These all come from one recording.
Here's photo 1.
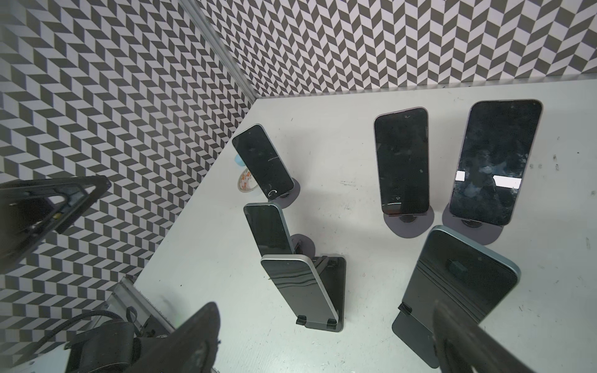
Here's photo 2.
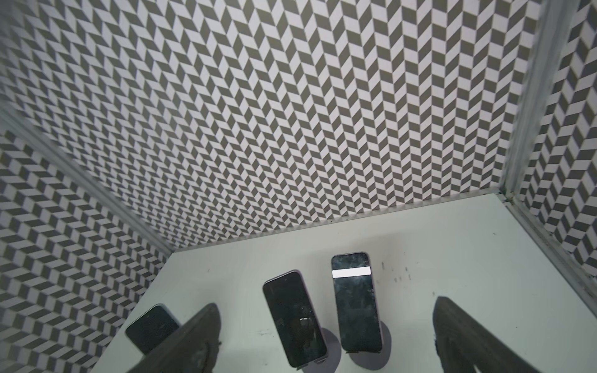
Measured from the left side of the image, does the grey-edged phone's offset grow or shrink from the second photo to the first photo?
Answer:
shrink
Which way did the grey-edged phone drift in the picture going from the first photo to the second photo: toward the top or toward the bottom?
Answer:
toward the bottom
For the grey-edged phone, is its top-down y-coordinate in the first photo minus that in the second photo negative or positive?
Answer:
negative
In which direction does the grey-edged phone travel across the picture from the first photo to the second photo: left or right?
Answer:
right
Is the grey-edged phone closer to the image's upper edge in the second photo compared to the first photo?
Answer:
no
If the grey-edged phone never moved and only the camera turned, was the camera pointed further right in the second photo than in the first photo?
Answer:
no
